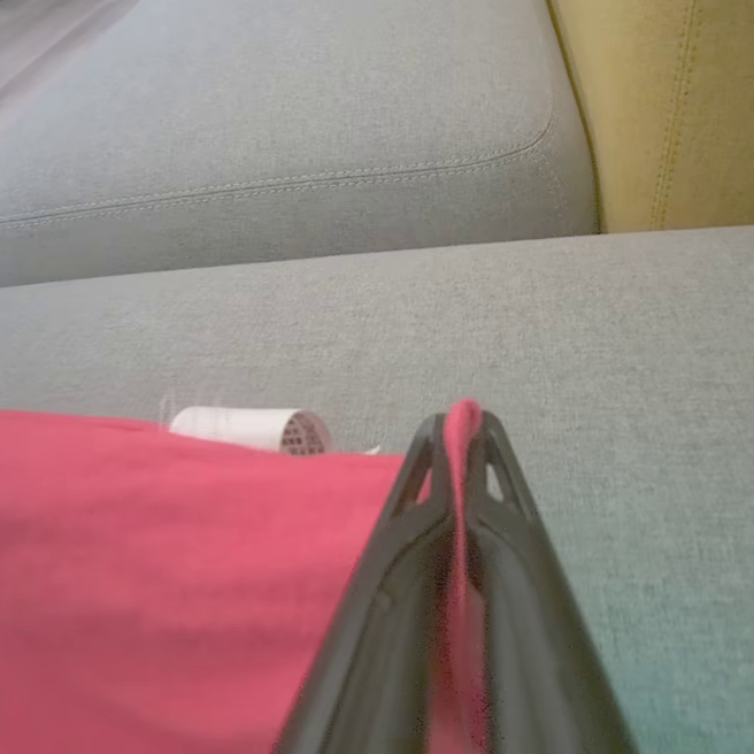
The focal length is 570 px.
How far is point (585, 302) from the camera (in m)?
0.241
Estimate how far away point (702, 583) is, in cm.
15.3
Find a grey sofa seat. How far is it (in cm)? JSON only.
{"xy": [317, 108], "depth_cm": 43.8}
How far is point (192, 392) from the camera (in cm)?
22.5
